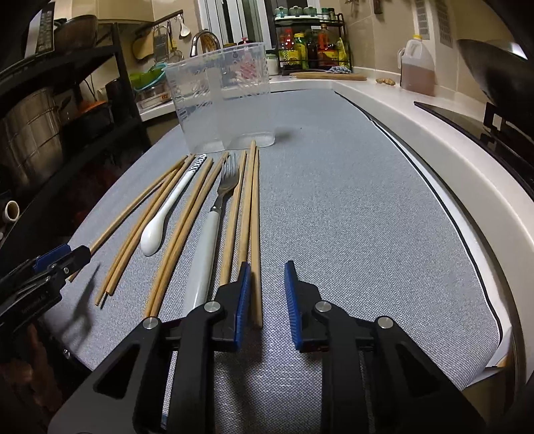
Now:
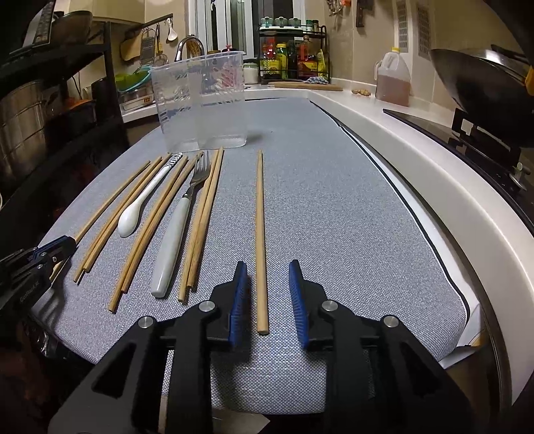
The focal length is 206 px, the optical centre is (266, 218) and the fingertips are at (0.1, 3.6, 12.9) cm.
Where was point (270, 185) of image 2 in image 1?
[308, 193]
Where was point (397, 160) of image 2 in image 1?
[433, 158]
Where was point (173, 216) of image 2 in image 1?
[202, 232]
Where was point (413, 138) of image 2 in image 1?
[446, 133]
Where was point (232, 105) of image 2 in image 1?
[255, 99]
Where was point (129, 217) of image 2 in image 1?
[152, 233]
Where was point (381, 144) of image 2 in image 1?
[415, 140]
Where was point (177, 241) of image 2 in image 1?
[209, 265]
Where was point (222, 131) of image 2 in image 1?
[247, 128]
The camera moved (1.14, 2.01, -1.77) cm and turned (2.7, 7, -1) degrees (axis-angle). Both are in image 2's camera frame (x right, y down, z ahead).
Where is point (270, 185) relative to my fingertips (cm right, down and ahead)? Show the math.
Same point in image 1: (308, 193)
Lens distortion: small
With the camera's turn undone = (308, 193) rotated by (-2.7, -7, 1) degrees = (283, 204)
Shift in y = 204 - 185 = 19 px
Pixels from centre = 204 - 218 = -14 px
Depth = (focal length * move down - pixels from centre * move ahead) / shift = (206 * 2.01 - (-14) * (-1.77)) / 19 = (414.06 - 24.78) / 19 = 389.28 / 19 = 20.5 cm
Right of the camera = (x - centre x) * depth / focal length = (270 - 266) * 20.5 / 206 = 0.4 cm
Down from the camera = (y - centre y) * depth / focal length = (185 - 218) * 20.5 / 206 = -3.3 cm
From the fingertips = (right, down, depth) - fingertips = (0.4, -3.3, 20.5) - (0.1, 3.6, 12.9) = (0.3, -6.9, 7.6) cm
Is that point where the fingertips would close? no
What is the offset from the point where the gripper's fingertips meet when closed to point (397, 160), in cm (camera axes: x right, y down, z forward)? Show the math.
Same point in image 1: (433, 158)
Lens distortion: too large to triangulate
Estimated depth ≈ 20.2 cm
Right of the camera ≈ 15.6 cm
Down from the camera ≈ -6.9 cm
From the fingertips = (right, down, depth) - fingertips = (15.6, -6.9, 20.2) - (0.1, 3.6, 12.9) = (15.5, -10.5, 7.3) cm
Is that point where the fingertips would close? no
